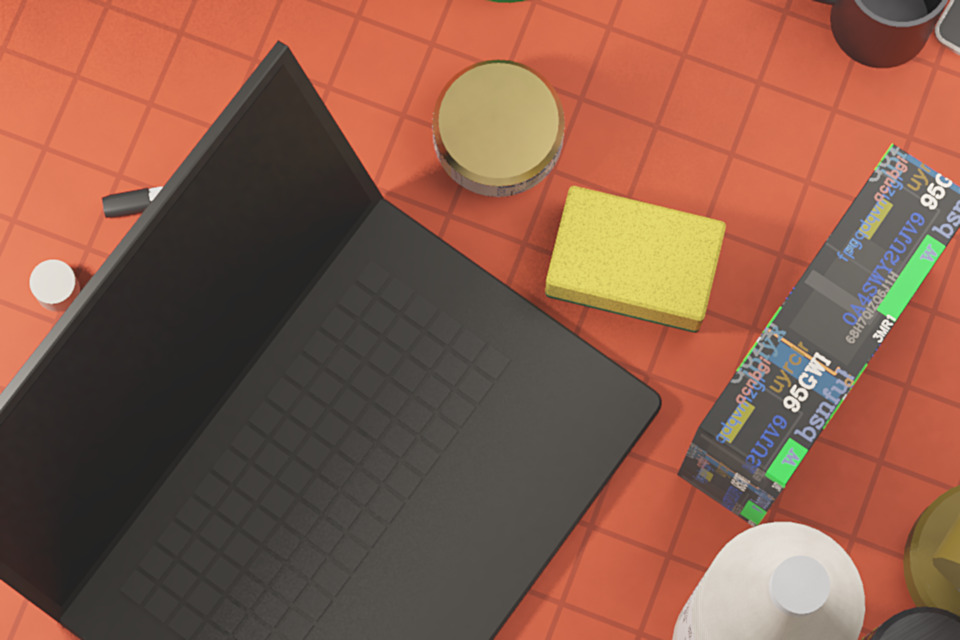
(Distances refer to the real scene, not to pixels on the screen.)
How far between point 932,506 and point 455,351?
0.315 m

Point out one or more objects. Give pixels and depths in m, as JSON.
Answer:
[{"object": "laptop", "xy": [298, 411], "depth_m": 1.717}, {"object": "bottle", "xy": [776, 589], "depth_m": 1.394}]

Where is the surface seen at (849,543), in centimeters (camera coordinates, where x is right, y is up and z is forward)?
(23.4, -14.1, 171.2)

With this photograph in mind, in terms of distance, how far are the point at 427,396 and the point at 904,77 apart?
0.380m

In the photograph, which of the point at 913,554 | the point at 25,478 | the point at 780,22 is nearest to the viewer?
the point at 25,478

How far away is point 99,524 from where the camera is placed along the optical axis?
5.471ft

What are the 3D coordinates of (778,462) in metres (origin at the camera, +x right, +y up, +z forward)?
(0.171, -0.082, 1.553)

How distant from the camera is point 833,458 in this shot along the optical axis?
5.657ft

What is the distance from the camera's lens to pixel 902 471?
5.652ft

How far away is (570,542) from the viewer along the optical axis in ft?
5.617

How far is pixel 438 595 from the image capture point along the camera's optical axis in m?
1.692

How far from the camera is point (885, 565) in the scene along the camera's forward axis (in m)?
1.709

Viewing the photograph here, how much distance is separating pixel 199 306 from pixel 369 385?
14.2cm

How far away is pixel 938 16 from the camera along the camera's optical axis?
1.717 m

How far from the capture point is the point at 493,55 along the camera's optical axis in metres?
1.783

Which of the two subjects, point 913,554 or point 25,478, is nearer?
point 25,478

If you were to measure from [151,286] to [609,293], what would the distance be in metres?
0.303

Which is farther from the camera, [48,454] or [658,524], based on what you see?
[658,524]
